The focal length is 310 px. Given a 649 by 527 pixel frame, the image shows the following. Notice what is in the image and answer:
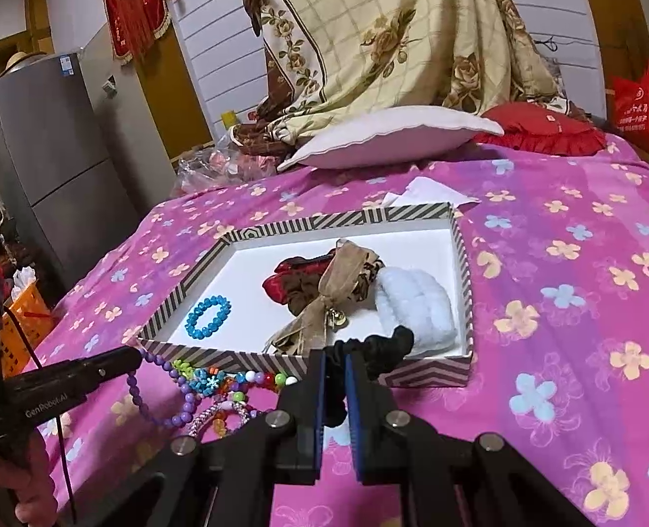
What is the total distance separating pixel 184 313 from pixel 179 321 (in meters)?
0.014

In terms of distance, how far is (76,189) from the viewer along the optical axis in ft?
3.480

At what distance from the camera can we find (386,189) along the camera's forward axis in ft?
1.717

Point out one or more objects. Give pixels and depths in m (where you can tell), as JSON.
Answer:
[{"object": "striped shallow box", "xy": [324, 225], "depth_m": 0.405}, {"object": "purple bead bracelet", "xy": [166, 388]}, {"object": "tan ribbon bow", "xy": [339, 285], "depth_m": 0.256}, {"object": "draped floral blanket", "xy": [394, 32], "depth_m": 0.752}, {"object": "pale blue fluffy band", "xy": [418, 307]}, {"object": "black scrunchie", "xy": [384, 346], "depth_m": 0.135}]

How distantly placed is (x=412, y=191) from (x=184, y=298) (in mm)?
373

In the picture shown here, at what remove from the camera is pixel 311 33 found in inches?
33.91

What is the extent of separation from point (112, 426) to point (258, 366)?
0.193 m

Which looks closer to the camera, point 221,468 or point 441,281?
point 221,468

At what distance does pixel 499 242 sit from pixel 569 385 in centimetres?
19.8

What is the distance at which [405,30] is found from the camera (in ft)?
2.438

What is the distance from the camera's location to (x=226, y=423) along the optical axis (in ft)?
0.692

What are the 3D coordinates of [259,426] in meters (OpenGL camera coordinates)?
(-0.017, -0.043, -0.070)

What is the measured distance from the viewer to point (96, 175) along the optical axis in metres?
1.166

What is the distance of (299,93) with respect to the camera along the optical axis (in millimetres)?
1012

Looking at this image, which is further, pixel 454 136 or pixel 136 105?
pixel 136 105

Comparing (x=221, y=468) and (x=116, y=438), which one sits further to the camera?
(x=116, y=438)

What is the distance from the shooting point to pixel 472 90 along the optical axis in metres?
0.773

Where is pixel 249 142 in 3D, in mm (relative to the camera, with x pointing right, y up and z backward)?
(-269, 437, -1007)
